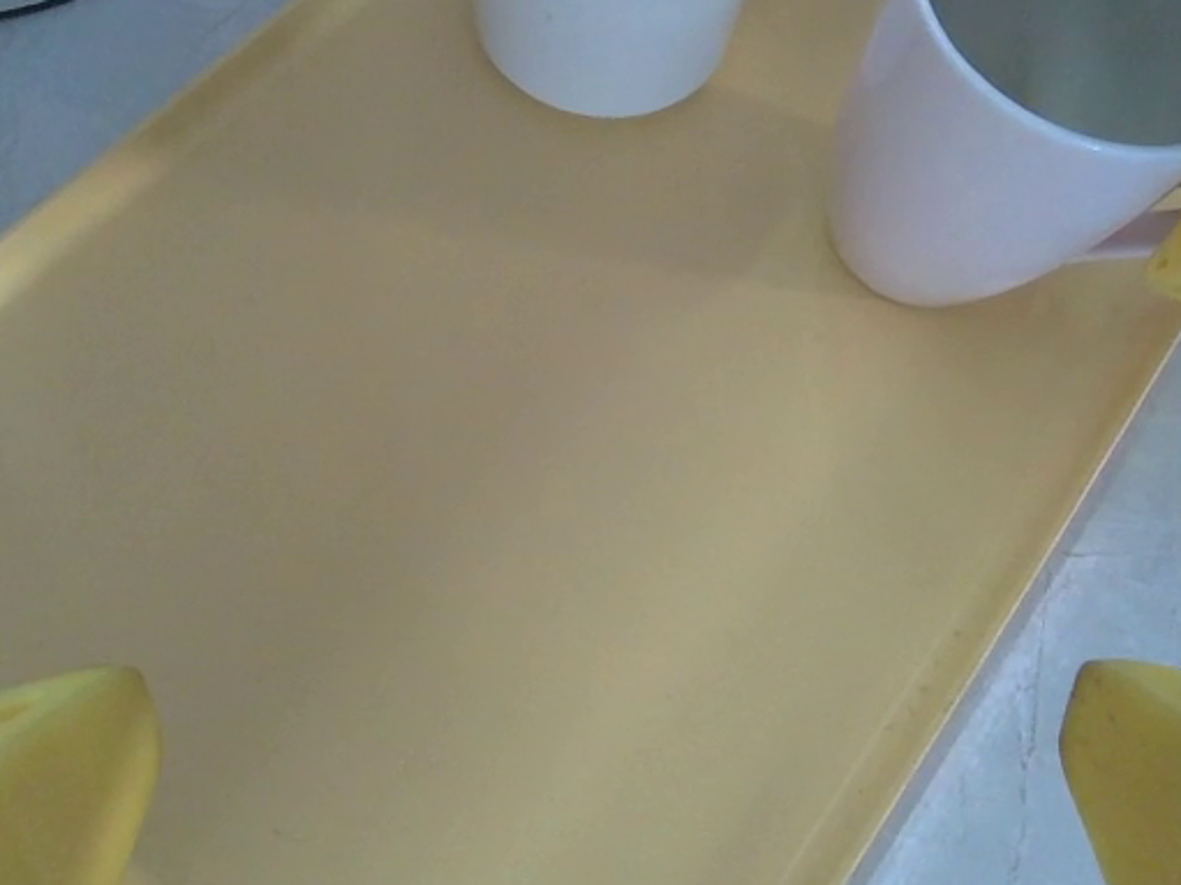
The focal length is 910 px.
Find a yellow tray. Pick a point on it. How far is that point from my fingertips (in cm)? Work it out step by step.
Where the fingertips would meet: at (609, 716), depth ≈ 9.3 cm
Yellow tray: at (451, 511), depth ≈ 24.0 cm
Ahead = object depth - fingertip depth = 24.0 - 9.3 = 14.7 cm
Right of the fingertips ≈ -4.0 cm
Down from the fingertips ≈ 0.1 cm
Straight-line distance = sqrt(ahead^2 + right^2 + down^2) = sqrt(14.7^2 + (-4.0)^2 + 0.1^2) = 15.2 cm
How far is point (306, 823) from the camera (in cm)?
21.1
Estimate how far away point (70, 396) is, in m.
0.240
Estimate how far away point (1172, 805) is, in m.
0.077
